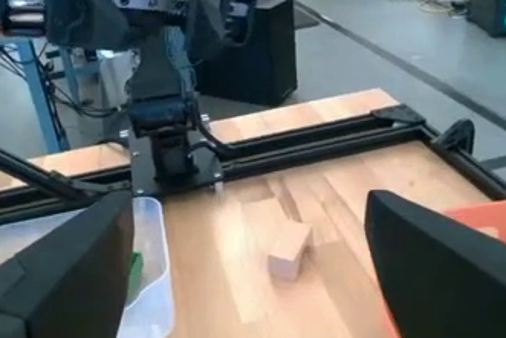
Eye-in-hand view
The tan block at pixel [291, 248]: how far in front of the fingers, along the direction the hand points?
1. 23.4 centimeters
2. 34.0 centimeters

2.

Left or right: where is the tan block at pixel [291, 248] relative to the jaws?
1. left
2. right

2.

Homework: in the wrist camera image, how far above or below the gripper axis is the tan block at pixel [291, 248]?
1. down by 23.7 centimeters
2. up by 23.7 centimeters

1.

